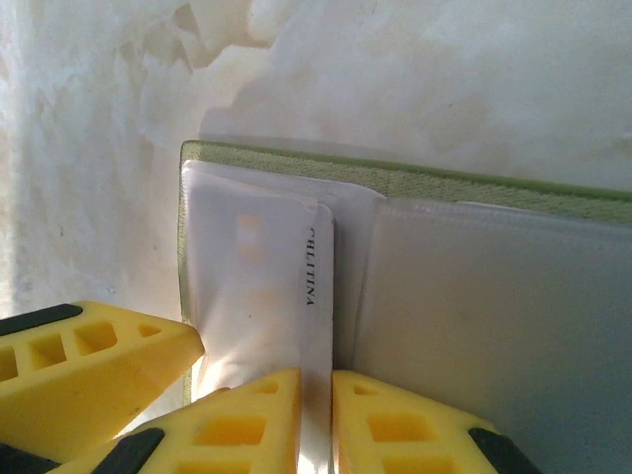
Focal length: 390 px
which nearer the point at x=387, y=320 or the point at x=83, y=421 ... the point at x=387, y=320
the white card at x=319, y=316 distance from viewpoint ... 92 millimetres
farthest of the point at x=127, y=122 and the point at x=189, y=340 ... the point at x=127, y=122
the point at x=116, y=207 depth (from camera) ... 164 millimetres
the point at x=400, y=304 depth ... 82 millimetres
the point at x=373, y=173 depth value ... 85 millimetres
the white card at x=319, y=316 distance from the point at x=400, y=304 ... 20 millimetres
